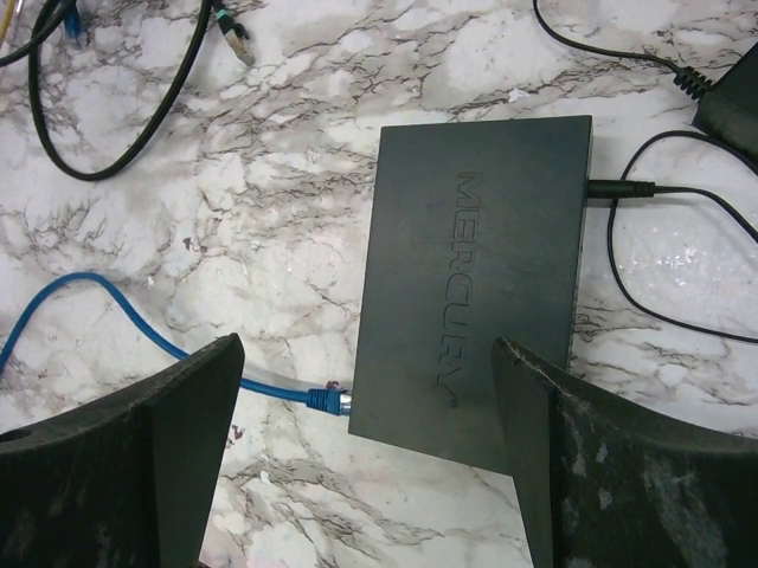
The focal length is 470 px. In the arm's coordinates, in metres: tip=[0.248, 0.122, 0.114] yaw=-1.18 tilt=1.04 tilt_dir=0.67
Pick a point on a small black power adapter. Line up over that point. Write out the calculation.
Small black power adapter: at (727, 105)
Spot straight below the gripper: (442, 344)
Error right in the image ≈ 0.116 m
Error up in the image ≈ 0.087 m
Image right, in the arm's axes = (cos(yaw), sin(yaw)) = (cos(-1.18), sin(-1.18)) = (0.381, -0.925)
Image up, in the arm's axes = (-sin(yaw), cos(yaw)) = (0.925, 0.381)
Move = error right * image right + error up * image up = 0.116 * (0.381, -0.925) + 0.087 * (0.925, 0.381) = (0.125, -0.074) m
Goal = tip + move = (0.248, 0.122) + (0.125, -0.074) = (0.373, 0.048) m
Distance to move = sqrt(0.125^2 + (-0.074)^2) = 0.145 m
Already lined up (within 0.02 m)? 0.145 >= 0.02, so no
